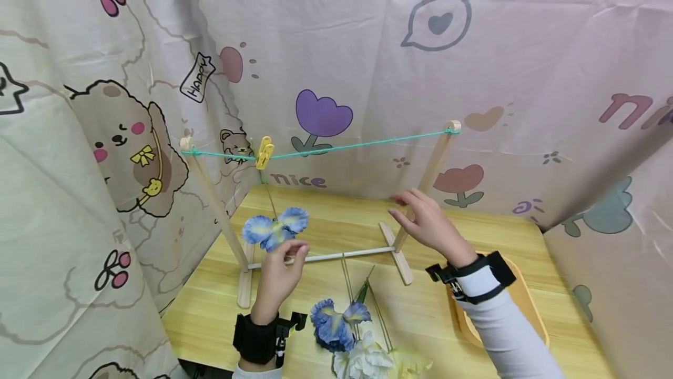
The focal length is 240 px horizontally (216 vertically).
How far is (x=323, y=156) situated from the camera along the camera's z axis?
73.1 centimetres

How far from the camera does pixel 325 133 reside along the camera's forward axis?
0.650m

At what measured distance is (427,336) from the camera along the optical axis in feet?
1.741

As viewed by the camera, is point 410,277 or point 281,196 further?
point 281,196

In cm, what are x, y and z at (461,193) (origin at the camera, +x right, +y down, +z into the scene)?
(40.7, 1.0, 76.1)

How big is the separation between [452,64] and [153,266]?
2.543ft

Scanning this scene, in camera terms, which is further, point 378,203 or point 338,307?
point 378,203

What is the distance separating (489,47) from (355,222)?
1.912 ft

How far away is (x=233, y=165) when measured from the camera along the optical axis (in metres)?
0.780

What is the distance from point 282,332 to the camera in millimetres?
362

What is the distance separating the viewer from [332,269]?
25.66 inches

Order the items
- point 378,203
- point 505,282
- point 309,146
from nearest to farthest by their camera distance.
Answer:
point 505,282
point 309,146
point 378,203

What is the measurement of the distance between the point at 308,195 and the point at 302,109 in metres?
0.373

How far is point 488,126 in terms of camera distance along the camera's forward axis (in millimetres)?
559

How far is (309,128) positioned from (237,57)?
23.3cm

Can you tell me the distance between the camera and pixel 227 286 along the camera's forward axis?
623mm

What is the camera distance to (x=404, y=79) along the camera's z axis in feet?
1.633

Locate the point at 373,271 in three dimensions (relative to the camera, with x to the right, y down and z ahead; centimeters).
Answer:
(11.1, 24.6, 65.9)

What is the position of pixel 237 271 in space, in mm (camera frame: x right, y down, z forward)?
(-262, 247, 660)

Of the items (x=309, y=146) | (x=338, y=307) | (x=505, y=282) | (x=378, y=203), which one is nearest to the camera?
(x=505, y=282)

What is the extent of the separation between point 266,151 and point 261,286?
0.228 m

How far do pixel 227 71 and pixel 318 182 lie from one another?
0.450 meters

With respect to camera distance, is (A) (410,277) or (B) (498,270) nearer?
(B) (498,270)
